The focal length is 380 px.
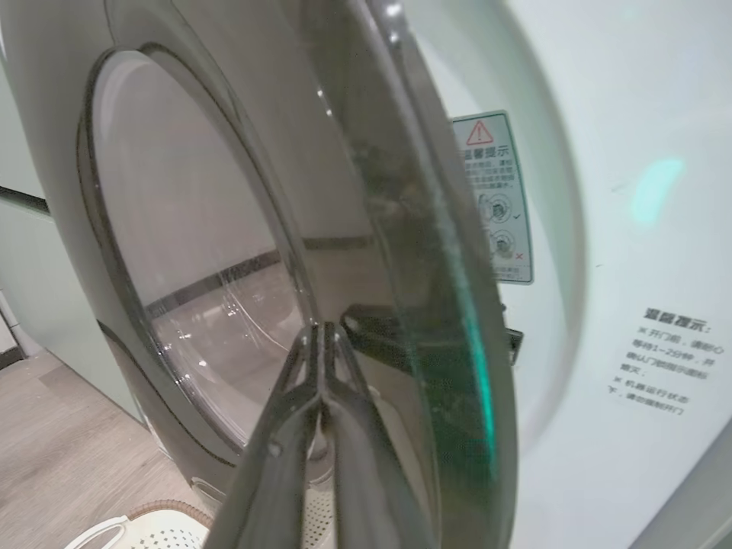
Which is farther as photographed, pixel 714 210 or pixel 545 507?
pixel 545 507

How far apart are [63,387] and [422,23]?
1090 millimetres

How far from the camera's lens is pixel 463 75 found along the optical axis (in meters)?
0.160

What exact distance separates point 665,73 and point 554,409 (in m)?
0.156

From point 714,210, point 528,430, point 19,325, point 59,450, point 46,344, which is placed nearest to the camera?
point 714,210

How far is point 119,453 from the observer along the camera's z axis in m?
0.675

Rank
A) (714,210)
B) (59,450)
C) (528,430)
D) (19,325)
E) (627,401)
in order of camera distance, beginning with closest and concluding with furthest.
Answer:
(714,210) < (627,401) < (528,430) < (59,450) < (19,325)

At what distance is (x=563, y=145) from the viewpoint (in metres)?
0.147

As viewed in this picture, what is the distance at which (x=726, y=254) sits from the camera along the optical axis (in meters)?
0.139

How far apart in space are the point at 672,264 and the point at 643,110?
0.187ft

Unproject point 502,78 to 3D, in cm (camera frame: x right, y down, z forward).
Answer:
(5.3, -7.7, 15.2)

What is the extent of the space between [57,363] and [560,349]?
1.189 metres

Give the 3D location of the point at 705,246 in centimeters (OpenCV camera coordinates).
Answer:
(11.8, -1.0, 14.0)

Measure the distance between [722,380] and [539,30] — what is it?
150mm

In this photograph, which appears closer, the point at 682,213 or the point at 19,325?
the point at 682,213

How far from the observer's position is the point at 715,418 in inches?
6.44

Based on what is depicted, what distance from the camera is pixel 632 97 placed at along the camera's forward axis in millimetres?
132

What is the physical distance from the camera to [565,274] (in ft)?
0.576

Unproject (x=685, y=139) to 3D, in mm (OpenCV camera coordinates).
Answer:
(103, -44, 130)

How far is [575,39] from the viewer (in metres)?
0.132

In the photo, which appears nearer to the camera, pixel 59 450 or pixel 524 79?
pixel 524 79

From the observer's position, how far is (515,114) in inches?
6.18

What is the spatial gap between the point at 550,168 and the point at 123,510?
2.565 feet
